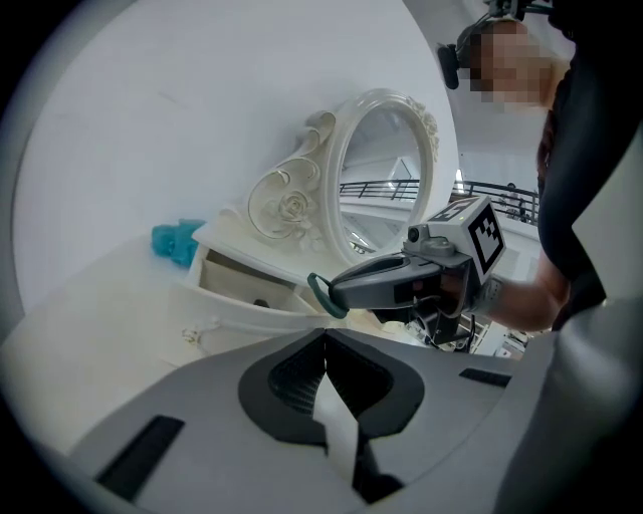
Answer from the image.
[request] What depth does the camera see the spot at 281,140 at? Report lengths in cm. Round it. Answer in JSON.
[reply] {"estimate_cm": 28}
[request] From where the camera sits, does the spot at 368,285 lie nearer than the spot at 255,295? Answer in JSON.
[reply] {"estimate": true}
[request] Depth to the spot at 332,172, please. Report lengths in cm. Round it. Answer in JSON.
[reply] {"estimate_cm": 31}
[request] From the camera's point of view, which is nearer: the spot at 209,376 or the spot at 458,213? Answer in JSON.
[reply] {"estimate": "spot at 209,376"}
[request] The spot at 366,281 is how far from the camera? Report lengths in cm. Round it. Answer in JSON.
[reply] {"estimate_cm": 13}
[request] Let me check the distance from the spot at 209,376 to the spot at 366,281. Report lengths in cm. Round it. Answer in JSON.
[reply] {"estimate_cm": 12}
